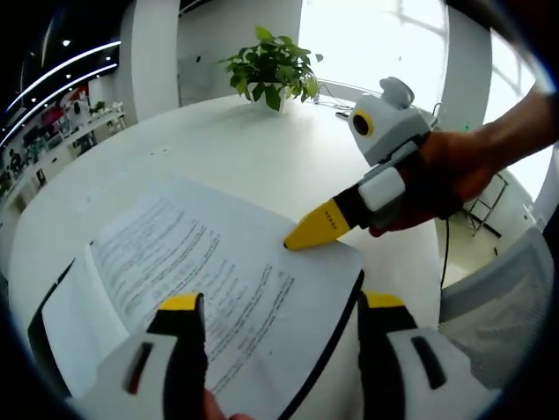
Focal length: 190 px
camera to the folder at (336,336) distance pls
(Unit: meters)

0.127 meters

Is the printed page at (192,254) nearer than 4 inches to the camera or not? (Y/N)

N

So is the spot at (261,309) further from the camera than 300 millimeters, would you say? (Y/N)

N

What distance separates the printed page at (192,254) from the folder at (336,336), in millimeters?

161 millimeters

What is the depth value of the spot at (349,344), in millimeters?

121 millimeters

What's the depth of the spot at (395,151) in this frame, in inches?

5.6 inches

